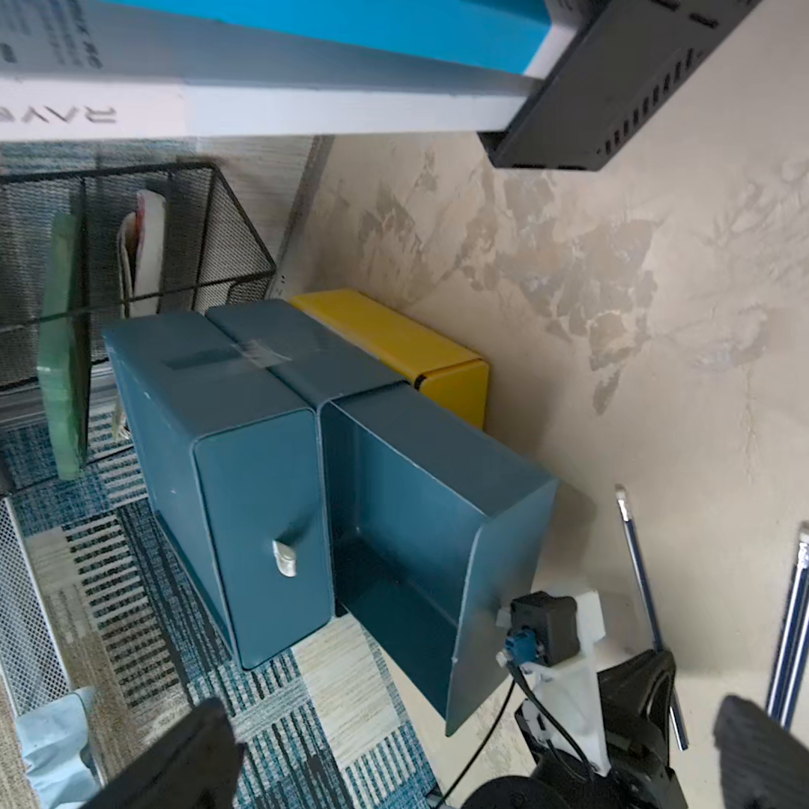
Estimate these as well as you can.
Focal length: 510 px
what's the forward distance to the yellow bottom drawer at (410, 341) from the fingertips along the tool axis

34.1 cm forward.

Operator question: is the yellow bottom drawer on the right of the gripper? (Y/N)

N

